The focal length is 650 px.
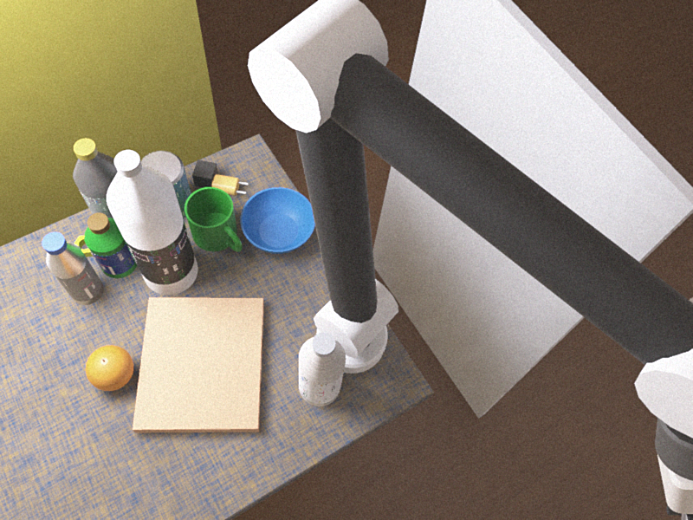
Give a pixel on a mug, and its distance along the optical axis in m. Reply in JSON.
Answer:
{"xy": [211, 213], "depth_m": 1.133}

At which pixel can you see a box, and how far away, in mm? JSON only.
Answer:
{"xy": [200, 366], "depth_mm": 992}

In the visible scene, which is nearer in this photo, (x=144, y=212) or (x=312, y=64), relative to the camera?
(x=312, y=64)

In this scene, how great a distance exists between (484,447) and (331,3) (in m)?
1.584

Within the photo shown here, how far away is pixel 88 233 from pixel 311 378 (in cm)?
40.8

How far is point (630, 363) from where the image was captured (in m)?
2.032

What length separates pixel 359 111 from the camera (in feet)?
1.798

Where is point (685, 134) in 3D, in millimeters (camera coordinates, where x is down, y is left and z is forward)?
(-472, -1279, 2466)

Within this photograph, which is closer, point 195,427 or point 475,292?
point 195,427

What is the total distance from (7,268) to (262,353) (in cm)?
44.4

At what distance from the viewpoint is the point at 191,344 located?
3.304 ft

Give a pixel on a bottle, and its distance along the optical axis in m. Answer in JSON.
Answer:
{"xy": [320, 369], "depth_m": 0.865}

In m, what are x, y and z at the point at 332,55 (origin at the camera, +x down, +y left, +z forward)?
(-0.168, 0.012, 0.539)

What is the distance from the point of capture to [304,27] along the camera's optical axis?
542 millimetres

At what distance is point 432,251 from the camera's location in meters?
1.672

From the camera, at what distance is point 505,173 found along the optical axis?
538 mm

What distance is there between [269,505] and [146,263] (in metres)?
1.054

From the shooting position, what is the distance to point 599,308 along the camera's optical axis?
0.533 meters

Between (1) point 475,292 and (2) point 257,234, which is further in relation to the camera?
(1) point 475,292

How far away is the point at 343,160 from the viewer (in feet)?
2.105
